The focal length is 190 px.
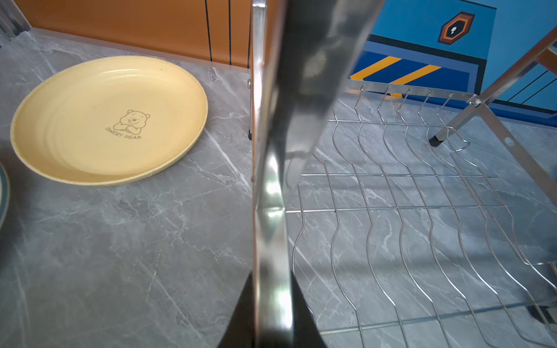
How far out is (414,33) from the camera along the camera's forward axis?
13.08 inches

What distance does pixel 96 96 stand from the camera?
0.27 meters

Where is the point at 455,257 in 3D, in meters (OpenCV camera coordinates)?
(0.223, 0.098, 0.237)

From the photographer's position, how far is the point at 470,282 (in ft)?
0.74

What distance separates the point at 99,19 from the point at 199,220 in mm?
396

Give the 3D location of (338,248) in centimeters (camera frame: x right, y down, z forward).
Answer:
(7.6, 8.2, 22.1)

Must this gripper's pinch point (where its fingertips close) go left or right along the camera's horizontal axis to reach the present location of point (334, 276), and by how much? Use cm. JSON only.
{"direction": "right", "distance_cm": 6.7}

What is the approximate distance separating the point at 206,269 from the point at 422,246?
0.25 m

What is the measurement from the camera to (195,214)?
216 mm

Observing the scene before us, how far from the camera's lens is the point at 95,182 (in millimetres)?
188

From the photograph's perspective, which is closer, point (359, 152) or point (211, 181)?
point (211, 181)

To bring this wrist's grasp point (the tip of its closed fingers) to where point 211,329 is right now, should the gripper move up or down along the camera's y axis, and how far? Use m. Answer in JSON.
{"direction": "down", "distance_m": 0.078}

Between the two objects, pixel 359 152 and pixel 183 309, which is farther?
pixel 359 152

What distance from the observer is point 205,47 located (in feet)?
1.21

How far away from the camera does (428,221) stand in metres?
0.26

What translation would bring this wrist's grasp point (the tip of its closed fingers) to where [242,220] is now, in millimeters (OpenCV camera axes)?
(-33, 1, 126)

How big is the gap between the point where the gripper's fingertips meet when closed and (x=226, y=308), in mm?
114

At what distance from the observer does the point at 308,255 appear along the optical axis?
0.695 feet

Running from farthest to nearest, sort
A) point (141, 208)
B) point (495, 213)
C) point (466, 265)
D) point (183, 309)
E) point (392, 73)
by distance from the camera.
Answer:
point (392, 73), point (495, 213), point (466, 265), point (141, 208), point (183, 309)

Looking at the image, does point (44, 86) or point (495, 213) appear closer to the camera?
point (44, 86)

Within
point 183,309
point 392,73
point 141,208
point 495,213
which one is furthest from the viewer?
point 392,73

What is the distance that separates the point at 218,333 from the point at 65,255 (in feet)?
0.51

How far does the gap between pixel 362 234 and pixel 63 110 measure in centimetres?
39.9

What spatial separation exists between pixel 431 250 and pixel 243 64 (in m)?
0.41

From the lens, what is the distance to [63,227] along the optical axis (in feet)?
0.63

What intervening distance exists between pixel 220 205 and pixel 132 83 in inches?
8.80

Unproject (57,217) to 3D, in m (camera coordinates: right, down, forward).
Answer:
(-0.213, 0.044, 0.194)
